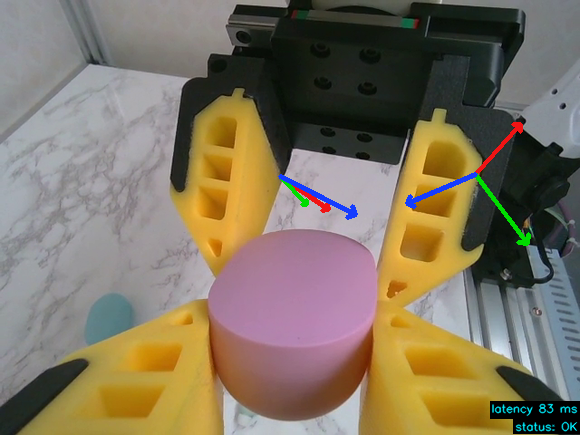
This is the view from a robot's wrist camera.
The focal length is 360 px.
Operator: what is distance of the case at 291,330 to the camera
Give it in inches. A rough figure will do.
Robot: That's 3 inches.
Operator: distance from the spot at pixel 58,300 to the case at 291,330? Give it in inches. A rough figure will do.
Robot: Approximately 17 inches.
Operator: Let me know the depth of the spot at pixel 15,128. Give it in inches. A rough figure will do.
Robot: Maybe 23 inches.
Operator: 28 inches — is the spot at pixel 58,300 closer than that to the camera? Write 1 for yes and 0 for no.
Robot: 1
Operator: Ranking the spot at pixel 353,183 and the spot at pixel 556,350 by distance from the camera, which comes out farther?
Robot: The spot at pixel 353,183 sits farther back.
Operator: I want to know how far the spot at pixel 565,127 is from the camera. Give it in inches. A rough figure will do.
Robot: The camera is 13 inches from the spot at pixel 565,127.
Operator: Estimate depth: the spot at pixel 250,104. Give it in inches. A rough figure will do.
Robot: Depth: 4 inches.
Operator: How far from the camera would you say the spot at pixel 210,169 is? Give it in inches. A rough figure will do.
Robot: Approximately 5 inches.
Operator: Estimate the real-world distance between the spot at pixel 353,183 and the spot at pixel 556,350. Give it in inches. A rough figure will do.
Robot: Best guess: 12 inches.
